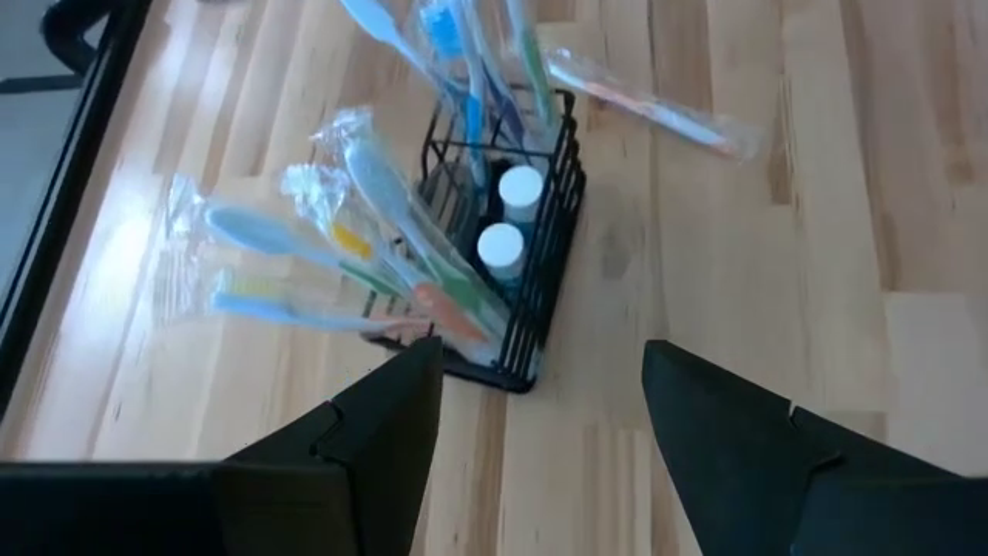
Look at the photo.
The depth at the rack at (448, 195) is two hundred eighty-one millimetres.
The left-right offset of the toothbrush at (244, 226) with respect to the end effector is one hundred three millimetres to the left.
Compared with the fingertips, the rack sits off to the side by thirty-eight millimetres to the left.
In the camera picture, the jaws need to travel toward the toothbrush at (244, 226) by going up.
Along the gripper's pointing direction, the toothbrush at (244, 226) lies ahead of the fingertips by eighty-three millimetres.
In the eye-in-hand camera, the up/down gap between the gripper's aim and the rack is five millimetres up.
